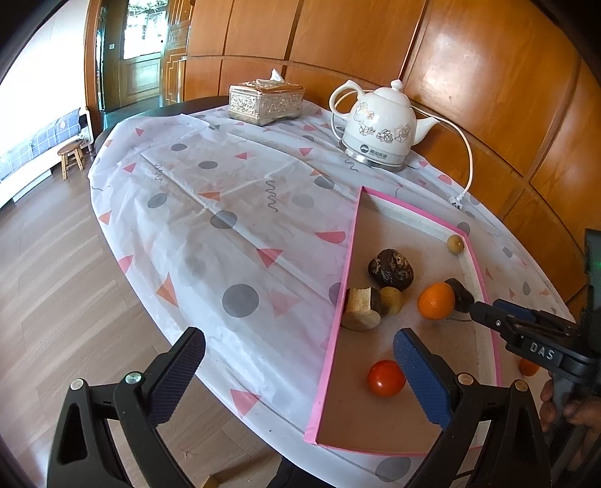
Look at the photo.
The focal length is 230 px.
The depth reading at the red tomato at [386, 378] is 141mm.
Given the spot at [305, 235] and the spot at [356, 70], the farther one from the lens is the spot at [356, 70].
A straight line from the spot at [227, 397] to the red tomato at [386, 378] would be 124mm long.
